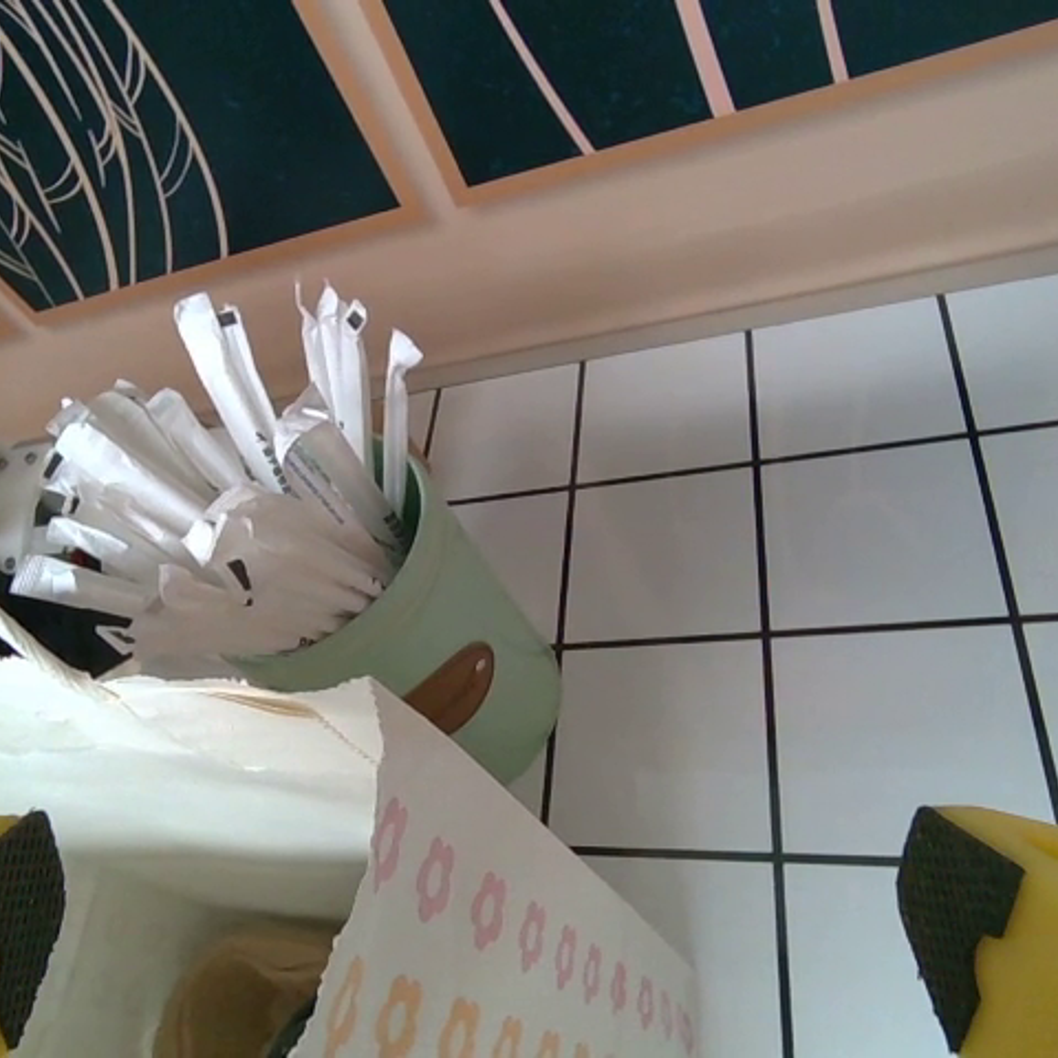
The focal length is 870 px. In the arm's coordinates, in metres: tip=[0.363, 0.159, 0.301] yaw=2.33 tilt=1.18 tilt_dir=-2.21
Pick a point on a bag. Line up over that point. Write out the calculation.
Bag: pixel (210, 803)
Spot straight below the gripper: below the image
Offset right in the image ≈ -0.121 m
Offset up in the image ≈ 0.064 m
Image right, in the arm's axes = (cos(yaw), sin(yaw)) = (cos(2.33), sin(2.33)) = (-0.688, 0.725)
Image up, in the arm's axes = (-sin(yaw), cos(yaw)) = (-0.725, -0.688)
Move = offset right * image right + offset up * image up = -0.121 * (-0.688, 0.725) + 0.064 * (-0.725, -0.688) = (0.037, -0.132) m
New position = tip + move = (0.363, 0.159) + (0.037, -0.132) = (0.400, 0.027) m
Distance to move = sqrt(0.037^2 + (-0.132)^2) = 0.137 m
Lined up before the move (within 0.02 m)? 0.137 >= 0.02, so no
